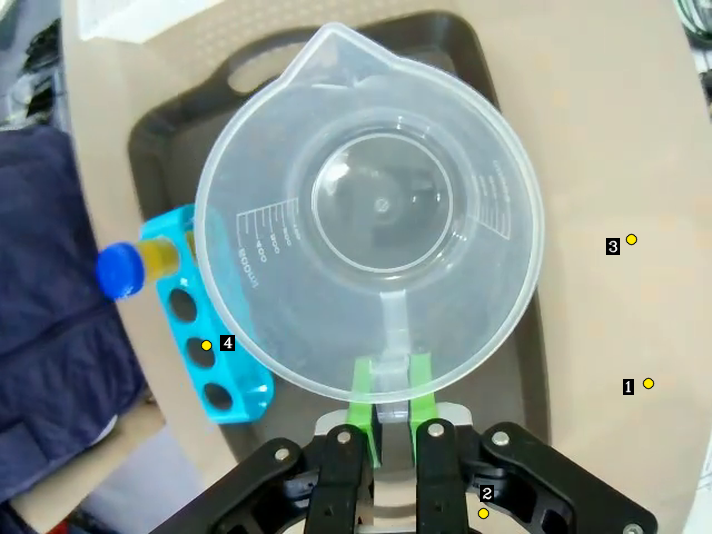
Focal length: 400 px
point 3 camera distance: 28 cm
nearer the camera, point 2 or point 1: point 1
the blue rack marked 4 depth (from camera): 29 cm
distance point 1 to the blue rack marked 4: 40 cm
